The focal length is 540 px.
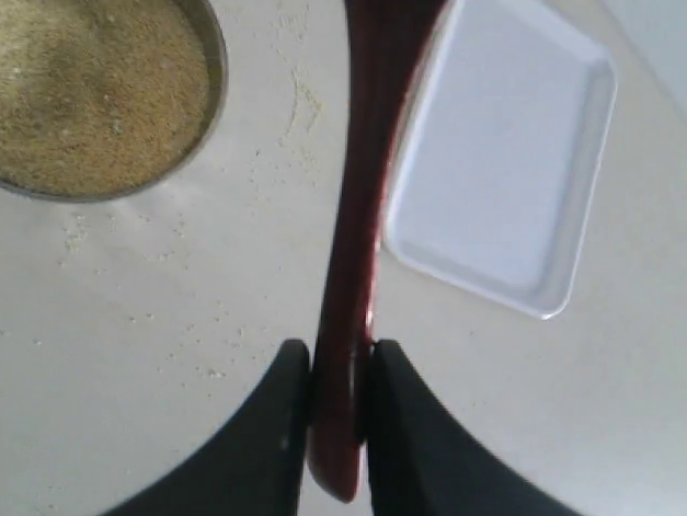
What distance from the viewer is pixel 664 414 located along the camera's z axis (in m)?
0.541

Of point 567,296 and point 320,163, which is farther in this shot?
point 567,296

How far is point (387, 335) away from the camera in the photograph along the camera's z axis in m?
0.395

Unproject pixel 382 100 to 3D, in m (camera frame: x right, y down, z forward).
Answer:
(0.008, -0.032, 0.108)

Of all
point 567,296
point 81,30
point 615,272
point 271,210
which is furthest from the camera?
point 615,272

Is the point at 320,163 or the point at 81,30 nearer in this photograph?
the point at 81,30

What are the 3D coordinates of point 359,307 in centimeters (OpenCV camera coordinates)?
(0.3, 1.0, 11.3)

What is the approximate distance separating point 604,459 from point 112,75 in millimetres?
501

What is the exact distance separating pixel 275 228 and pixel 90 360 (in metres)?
0.133

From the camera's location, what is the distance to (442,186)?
41.8 cm

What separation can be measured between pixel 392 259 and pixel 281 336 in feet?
0.331

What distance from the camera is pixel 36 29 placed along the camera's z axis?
0.845 ft

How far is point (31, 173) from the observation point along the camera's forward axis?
0.816 ft

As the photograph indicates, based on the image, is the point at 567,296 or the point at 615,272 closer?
the point at 567,296

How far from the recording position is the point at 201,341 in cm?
33.5

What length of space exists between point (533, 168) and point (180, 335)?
320 mm

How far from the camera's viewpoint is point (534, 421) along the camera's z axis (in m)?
0.461

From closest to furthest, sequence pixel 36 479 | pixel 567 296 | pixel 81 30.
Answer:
1. pixel 81 30
2. pixel 36 479
3. pixel 567 296

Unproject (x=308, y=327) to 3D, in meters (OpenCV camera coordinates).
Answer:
(-0.024, 0.047, 0.367)

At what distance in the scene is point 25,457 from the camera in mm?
293

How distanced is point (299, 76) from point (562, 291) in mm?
285

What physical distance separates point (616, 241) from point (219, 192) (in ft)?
1.240

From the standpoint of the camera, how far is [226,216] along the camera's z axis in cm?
34.1
